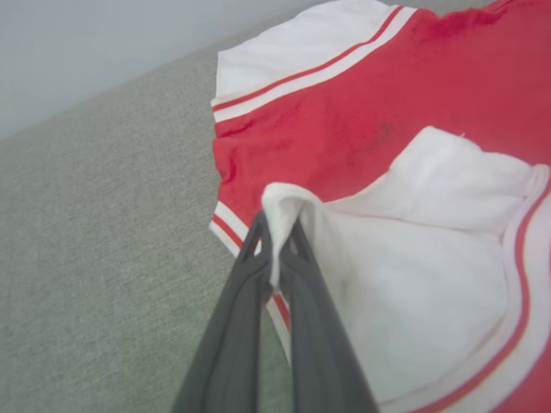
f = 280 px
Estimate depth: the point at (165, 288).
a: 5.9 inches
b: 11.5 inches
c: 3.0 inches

a

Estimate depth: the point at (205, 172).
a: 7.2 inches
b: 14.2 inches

a

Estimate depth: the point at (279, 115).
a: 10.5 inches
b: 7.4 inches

b

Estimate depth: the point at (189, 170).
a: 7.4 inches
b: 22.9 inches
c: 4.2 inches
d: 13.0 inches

a

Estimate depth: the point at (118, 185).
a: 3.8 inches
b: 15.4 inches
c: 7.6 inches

c

